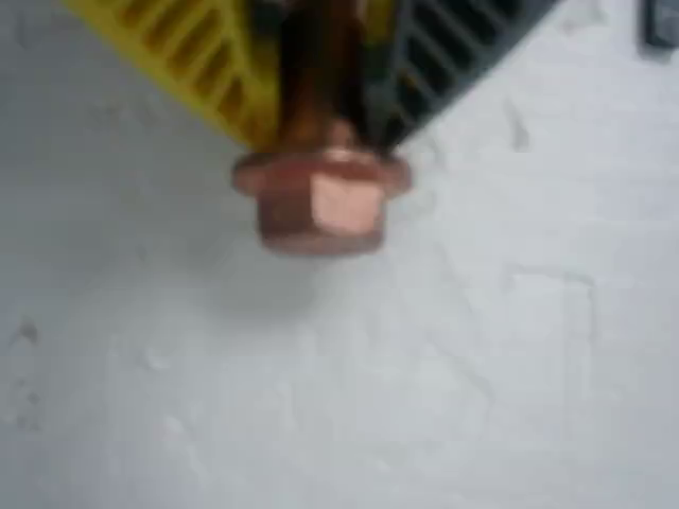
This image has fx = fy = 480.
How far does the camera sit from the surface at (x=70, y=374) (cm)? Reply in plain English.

Measured from the camera, the surface at (x=70, y=374) is 12.5 cm away.

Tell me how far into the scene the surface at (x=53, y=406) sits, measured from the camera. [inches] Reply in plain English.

The surface at (x=53, y=406) lies at roughly 4.9 in from the camera.

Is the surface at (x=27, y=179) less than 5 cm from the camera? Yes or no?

no

